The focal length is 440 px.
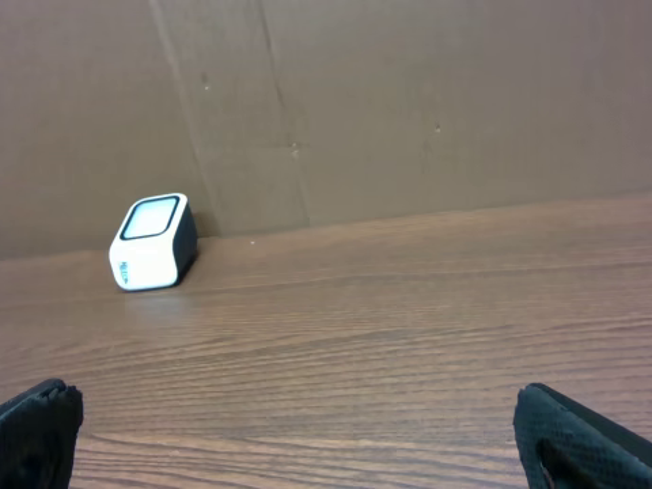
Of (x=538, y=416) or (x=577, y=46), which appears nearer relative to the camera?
(x=538, y=416)

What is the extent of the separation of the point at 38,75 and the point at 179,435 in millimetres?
581

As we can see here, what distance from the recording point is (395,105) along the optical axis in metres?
0.562

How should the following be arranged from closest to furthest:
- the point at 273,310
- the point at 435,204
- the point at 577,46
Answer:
the point at 273,310 → the point at 577,46 → the point at 435,204

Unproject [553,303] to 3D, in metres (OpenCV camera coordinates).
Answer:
(0.201, 0.052, 0.398)

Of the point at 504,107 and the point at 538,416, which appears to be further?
the point at 504,107

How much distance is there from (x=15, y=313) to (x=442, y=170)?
60.7cm

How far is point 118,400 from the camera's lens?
0.382 m

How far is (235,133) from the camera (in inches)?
24.12

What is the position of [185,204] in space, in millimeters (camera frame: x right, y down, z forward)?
(-193, -55, 595)

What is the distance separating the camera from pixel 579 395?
30.5 centimetres

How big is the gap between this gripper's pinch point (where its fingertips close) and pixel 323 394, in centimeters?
26.6

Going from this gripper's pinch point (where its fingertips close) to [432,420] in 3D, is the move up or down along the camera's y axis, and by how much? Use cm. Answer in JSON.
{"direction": "down", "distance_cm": 8.7}

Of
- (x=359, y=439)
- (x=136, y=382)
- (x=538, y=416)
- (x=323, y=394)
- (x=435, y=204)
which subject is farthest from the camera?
(x=435, y=204)

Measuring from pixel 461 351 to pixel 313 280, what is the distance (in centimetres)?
19.9

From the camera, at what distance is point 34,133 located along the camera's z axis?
2.211ft

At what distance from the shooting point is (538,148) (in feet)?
1.837

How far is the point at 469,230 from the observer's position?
1.807 ft

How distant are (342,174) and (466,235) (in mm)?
185

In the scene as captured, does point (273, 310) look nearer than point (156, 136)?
Yes

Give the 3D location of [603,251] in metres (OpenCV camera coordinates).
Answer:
(0.281, 0.008, 0.458)

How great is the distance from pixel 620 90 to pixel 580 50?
0.218 ft

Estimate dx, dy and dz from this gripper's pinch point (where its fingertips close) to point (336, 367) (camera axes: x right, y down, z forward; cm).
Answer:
(1.3, 6.9, 27.7)

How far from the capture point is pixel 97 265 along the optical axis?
2.219 ft

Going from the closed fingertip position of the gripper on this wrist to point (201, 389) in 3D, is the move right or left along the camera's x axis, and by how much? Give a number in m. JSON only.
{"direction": "left", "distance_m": 0.103}

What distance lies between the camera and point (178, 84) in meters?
0.593

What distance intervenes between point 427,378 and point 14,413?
1.022 ft
